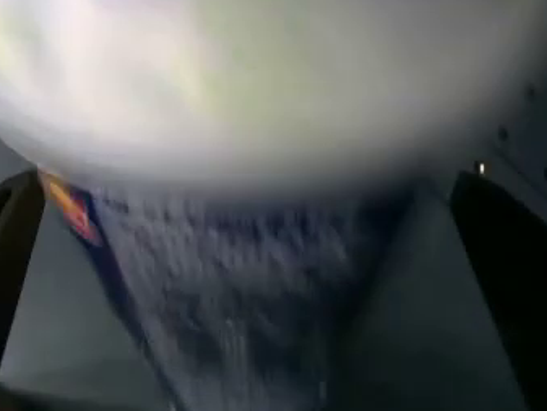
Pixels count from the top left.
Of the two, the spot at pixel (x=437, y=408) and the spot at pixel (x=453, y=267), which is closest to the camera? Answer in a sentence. Between the spot at pixel (x=437, y=408) and the spot at pixel (x=453, y=267), the one more in the foreground is the spot at pixel (x=437, y=408).
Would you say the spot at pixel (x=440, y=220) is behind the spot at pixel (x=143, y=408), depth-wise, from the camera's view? yes
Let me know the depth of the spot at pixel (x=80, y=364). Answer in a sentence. The depth of the spot at pixel (x=80, y=364) is 22.8 cm.
